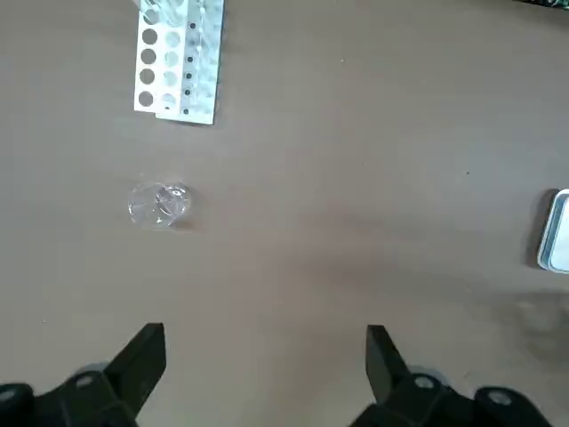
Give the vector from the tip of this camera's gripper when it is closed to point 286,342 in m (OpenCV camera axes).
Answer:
(0.010, 0.190, 0.514)

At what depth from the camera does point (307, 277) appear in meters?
0.651

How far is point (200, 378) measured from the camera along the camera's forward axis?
0.683 meters

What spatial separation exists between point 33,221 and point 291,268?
1.613ft

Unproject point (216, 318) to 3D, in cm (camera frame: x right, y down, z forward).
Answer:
(-13.4, 19.4, 66.5)

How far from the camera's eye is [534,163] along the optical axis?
618 mm

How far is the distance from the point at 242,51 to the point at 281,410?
0.687 m

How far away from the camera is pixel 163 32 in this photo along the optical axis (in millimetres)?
501

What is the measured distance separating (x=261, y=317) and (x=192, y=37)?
517 mm

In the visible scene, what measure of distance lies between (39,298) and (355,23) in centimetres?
77.5

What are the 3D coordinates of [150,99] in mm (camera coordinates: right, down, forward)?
(-204, -180, 517)

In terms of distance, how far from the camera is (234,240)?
2.109ft

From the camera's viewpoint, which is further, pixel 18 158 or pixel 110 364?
pixel 18 158

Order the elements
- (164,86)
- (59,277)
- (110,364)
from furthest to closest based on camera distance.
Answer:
(59,277)
(164,86)
(110,364)

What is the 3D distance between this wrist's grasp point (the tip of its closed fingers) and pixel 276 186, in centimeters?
48.5

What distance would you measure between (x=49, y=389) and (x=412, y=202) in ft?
2.630

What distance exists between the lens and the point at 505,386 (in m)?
0.680

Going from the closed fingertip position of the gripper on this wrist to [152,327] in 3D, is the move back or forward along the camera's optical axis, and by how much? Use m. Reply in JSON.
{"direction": "back", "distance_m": 0.020}

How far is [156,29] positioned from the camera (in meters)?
0.500

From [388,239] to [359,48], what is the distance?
1.125 ft

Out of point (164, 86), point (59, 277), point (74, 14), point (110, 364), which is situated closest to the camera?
point (110, 364)

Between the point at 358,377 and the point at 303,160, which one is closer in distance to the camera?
the point at 303,160

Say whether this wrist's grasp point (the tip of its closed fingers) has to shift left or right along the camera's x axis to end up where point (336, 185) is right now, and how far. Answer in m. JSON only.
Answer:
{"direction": "right", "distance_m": 0.100}

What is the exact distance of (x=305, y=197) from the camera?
0.631 metres

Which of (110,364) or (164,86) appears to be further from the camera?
(164,86)

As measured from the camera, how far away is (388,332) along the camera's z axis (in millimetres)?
665

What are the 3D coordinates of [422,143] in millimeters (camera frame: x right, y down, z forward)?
(245, -134, 615)
